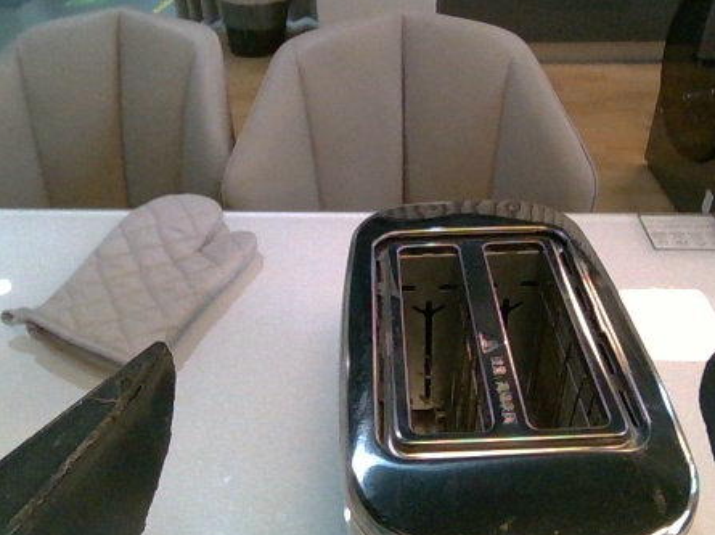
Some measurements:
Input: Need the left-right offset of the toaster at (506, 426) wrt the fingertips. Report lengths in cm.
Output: Around 4.6 cm to the right.
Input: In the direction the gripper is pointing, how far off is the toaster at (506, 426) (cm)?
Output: 12.6 cm from the fingertips.
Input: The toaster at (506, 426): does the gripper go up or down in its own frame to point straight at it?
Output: You'd move down.
